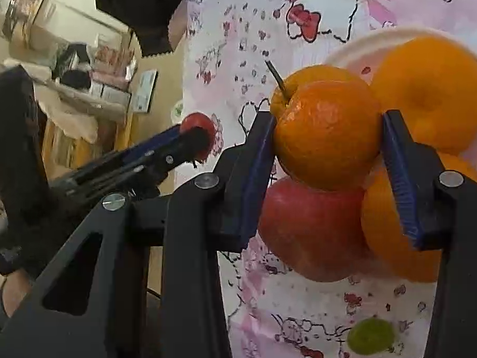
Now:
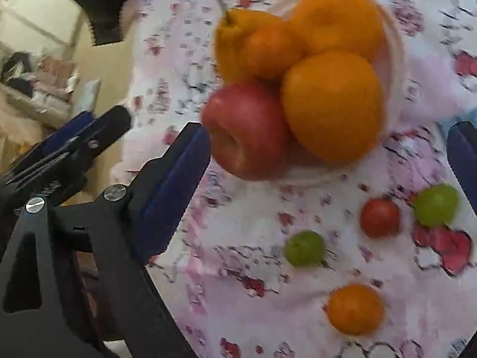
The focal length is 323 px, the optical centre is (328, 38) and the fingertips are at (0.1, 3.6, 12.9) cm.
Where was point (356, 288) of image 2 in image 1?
out of view
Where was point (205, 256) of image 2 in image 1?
[262, 318]
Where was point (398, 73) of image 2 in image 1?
out of view
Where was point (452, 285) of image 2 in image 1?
out of view
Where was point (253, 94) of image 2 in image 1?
[320, 197]
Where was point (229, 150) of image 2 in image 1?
[290, 251]
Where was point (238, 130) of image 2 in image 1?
[301, 238]
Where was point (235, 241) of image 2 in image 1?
[295, 312]
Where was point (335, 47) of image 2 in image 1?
[434, 143]
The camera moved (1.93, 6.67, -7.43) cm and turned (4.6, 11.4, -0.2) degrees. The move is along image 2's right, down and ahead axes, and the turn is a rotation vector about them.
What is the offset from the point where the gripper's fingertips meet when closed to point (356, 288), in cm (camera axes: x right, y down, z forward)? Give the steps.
Match in image 1: out of view, so can't triangulate
Estimated depth: about 18.0 cm
Right of the camera: about 2.0 cm
Down from the camera: about 18.0 cm
From the fingertips = (right, down, depth) - fingertips = (2.0, 18.0, 18.0) - (0.1, 3.6, 12.9) = (1.9, 14.4, 5.1) cm
Is that point where the fingertips would close? no
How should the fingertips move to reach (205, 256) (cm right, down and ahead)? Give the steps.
Match in image 1: (262, 318)
Lens distortion: too large to triangulate
Estimated depth: about 25.2 cm
Right of the camera: about -12.3 cm
Down from the camera: about 21.9 cm
From the fingertips = (right, down, depth) - fingertips = (-12.3, 21.9, 25.2) - (0.1, 3.6, 12.9) = (-12.4, 18.3, 12.3) cm
Is that point where the fingertips would close? no
